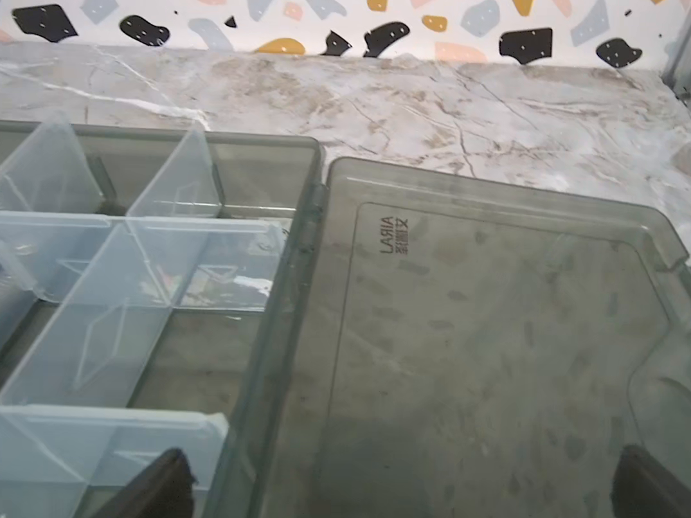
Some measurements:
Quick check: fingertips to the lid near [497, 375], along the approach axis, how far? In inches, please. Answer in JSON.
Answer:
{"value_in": 3.3}
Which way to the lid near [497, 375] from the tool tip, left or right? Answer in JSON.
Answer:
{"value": "right"}
